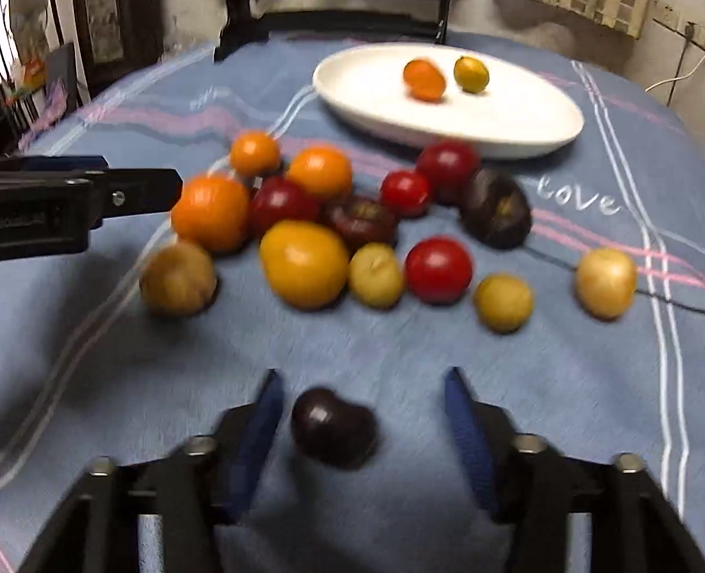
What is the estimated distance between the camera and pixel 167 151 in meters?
0.273

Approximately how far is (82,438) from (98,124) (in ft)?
1.314

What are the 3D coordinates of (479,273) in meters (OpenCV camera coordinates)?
(0.067, -0.007, 0.181)

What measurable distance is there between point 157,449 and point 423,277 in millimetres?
142

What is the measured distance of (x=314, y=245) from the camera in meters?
0.154

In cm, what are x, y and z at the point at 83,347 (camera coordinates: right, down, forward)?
(-15.0, 3.3, 15.4)

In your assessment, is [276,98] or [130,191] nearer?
[130,191]

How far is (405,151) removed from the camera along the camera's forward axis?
9.94 inches

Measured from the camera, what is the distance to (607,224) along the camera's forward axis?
197mm

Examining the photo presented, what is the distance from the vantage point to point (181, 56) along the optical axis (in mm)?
471

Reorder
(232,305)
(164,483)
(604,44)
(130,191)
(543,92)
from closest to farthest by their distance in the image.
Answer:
1. (164,483)
2. (130,191)
3. (232,305)
4. (543,92)
5. (604,44)

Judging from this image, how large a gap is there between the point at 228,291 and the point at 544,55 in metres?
0.613

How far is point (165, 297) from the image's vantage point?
0.502 feet

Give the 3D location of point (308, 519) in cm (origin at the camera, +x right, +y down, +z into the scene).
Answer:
(-1.7, 8.6, 11.0)

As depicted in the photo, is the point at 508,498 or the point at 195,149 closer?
the point at 508,498

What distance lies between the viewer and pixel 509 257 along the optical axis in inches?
7.38

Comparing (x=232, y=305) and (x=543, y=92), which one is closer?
(x=232, y=305)

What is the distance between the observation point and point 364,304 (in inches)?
6.70

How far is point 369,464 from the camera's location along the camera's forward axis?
12.4cm

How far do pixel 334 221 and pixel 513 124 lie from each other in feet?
0.731

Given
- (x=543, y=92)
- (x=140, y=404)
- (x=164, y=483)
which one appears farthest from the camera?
(x=543, y=92)

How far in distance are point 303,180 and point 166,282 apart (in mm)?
96

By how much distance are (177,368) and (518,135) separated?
31.0cm
